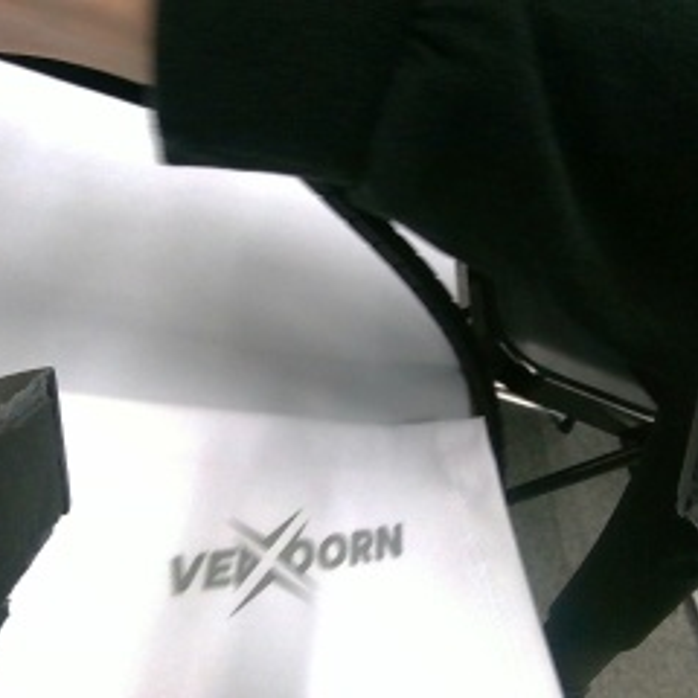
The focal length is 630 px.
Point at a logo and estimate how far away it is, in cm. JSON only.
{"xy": [271, 559], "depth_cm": 16.9}
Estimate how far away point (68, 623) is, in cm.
14.2
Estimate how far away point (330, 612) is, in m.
0.164
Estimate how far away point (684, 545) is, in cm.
31.3
